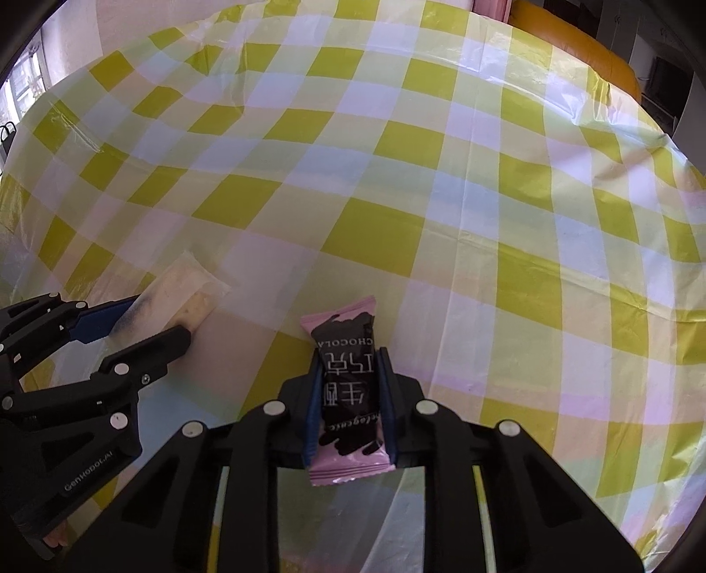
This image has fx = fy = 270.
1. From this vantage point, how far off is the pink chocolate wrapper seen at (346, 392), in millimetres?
100 mm
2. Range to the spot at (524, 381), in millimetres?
125 mm
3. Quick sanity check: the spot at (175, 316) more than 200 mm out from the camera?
No
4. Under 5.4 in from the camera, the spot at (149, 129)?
No
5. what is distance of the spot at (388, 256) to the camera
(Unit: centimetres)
16.6 cm
